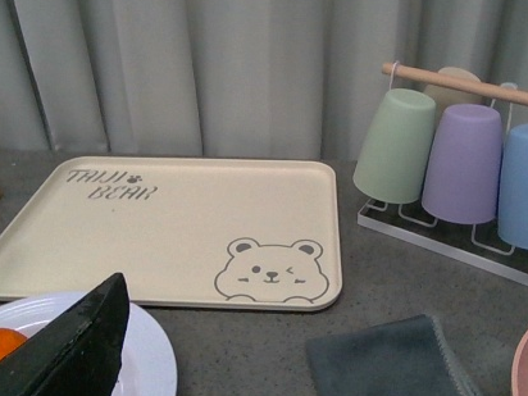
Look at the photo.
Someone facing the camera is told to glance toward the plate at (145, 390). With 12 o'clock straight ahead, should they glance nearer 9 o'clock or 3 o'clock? 3 o'clock
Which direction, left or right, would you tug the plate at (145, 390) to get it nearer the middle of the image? right
